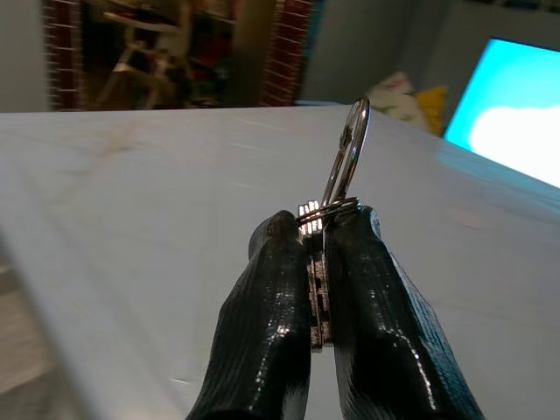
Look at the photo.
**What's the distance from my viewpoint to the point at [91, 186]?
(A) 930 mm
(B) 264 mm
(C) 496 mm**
B

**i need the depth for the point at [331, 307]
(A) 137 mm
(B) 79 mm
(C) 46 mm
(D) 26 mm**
B

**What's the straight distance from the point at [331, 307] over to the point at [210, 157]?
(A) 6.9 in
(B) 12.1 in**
B

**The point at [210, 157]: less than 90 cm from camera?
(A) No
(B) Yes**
B

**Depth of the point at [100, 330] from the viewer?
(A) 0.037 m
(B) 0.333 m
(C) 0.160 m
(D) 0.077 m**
C

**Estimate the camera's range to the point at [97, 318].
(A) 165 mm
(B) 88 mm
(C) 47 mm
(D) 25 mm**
A

